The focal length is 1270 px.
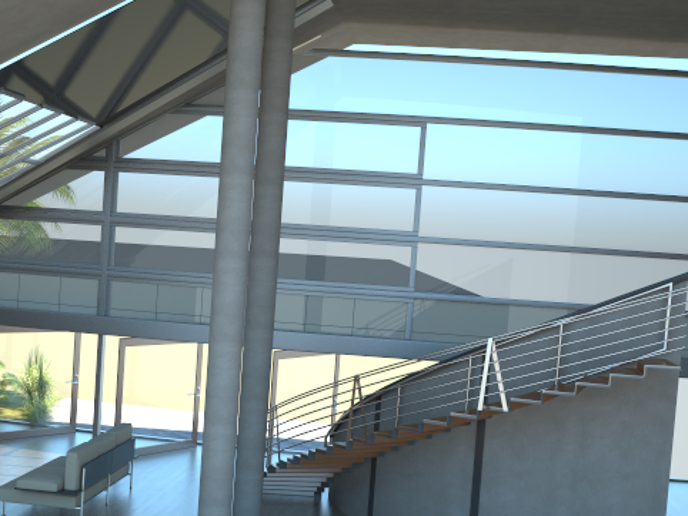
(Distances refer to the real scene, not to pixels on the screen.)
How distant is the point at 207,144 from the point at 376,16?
132 inches

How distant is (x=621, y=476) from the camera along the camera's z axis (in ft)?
48.4

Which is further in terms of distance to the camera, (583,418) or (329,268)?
(329,268)

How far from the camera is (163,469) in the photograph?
1949cm

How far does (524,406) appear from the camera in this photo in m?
15.1

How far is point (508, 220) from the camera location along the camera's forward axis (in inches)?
791

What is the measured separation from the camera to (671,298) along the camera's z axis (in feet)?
47.9

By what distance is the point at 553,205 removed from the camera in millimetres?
20116

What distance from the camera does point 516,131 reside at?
20.1 m

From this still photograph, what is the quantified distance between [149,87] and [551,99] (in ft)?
20.8

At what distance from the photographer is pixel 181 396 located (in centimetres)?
2147

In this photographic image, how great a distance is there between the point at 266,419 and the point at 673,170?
8070 millimetres

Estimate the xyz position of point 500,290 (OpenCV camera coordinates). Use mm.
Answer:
(2440, 512, 20096)

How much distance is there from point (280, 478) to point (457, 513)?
288 cm

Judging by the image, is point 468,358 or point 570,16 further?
point 570,16

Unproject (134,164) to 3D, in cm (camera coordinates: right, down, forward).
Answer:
(-338, -151, 2040)

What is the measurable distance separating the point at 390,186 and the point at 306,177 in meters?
1.33

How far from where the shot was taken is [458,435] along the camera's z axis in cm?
1555

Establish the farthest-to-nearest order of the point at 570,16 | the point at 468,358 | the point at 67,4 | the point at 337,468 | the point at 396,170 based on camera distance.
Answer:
the point at 396,170, the point at 570,16, the point at 337,468, the point at 468,358, the point at 67,4

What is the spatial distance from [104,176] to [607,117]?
8.02 meters

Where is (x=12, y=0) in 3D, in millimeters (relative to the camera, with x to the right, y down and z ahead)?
(-3217, -2498, 12246)

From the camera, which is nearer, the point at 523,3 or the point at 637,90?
the point at 523,3

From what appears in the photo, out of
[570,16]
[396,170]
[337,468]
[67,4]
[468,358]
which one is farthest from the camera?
[396,170]
